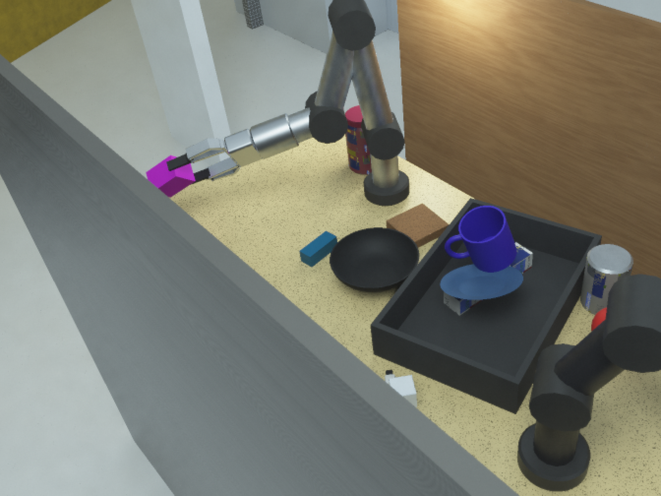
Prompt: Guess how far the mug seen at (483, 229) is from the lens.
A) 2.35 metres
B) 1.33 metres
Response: B

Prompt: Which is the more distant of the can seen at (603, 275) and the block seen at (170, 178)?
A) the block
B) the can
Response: A

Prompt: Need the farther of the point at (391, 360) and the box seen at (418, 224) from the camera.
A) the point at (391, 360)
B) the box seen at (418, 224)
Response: B

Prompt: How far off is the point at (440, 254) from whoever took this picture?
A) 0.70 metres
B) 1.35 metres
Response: B

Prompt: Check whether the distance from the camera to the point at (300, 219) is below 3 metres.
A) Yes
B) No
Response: A

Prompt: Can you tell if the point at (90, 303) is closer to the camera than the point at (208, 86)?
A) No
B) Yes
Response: B

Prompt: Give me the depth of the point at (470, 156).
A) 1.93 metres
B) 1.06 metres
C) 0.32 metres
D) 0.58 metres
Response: A

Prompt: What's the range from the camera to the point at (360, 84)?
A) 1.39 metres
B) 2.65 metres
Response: A

